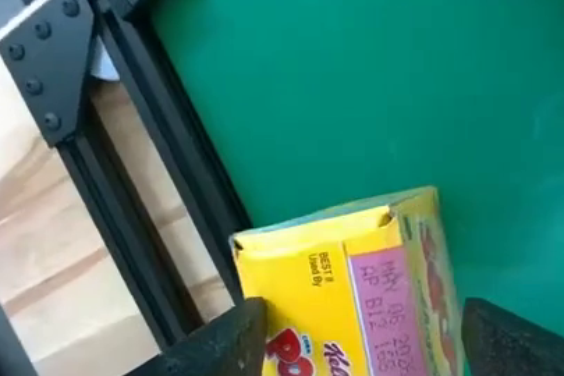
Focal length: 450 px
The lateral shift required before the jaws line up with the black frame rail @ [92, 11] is 126 millimeters to the left.
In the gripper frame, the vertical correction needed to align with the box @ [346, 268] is 14 millimeters up.
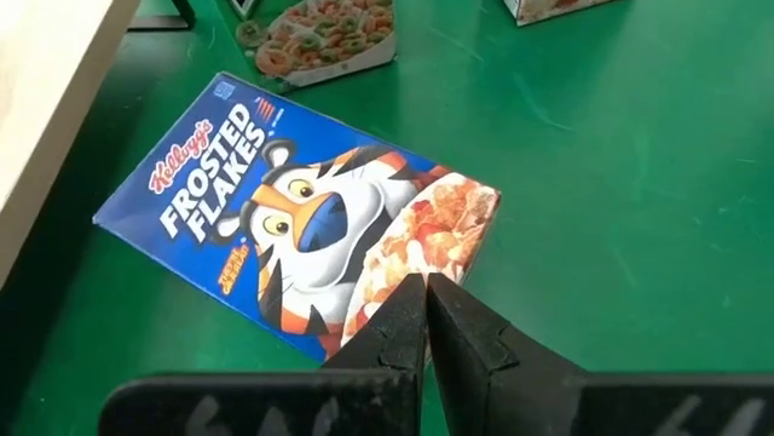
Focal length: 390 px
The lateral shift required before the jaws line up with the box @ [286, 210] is 43 millimeters to the left.
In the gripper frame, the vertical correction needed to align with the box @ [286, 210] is 17 millimeters up.
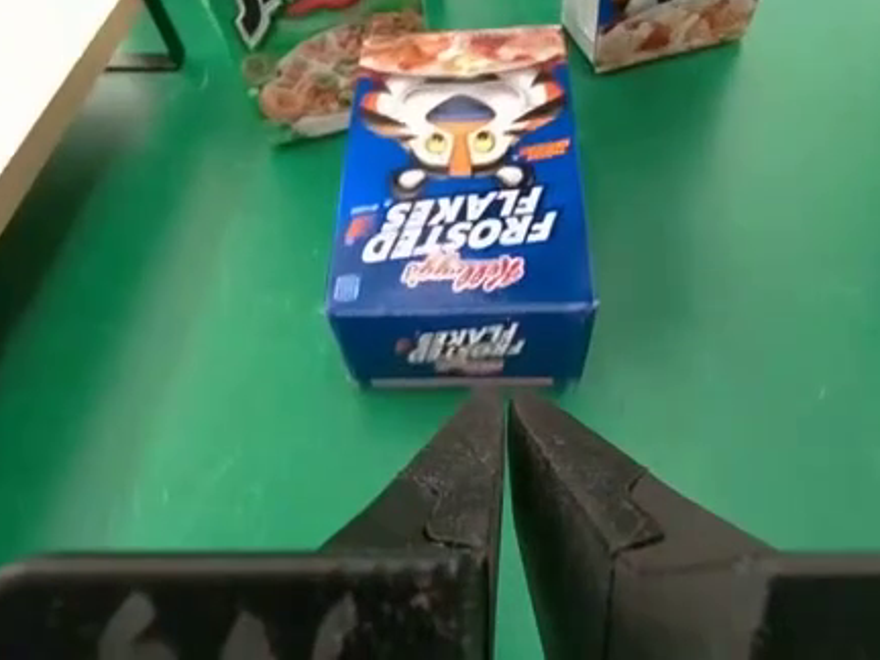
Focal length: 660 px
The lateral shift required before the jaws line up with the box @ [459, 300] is 6 millimeters to the left.
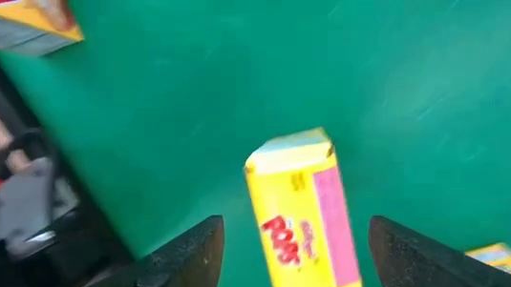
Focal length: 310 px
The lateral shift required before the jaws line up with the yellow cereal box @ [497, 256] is 164 millimeters to the right.
